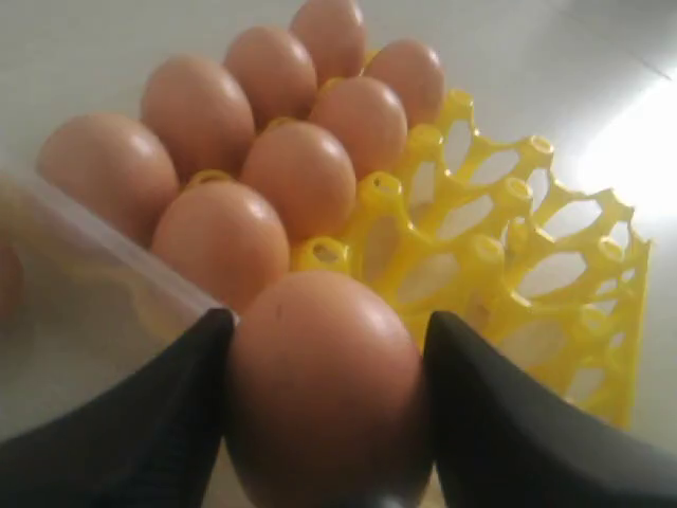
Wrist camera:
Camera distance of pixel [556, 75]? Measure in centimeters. 48.0 centimeters.
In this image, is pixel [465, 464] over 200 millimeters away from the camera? No.
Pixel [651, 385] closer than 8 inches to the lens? No.
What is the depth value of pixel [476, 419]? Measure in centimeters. 8.9 centimeters.
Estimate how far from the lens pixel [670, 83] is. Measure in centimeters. 54.9 centimeters.
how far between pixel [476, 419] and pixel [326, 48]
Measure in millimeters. 214 millimeters.
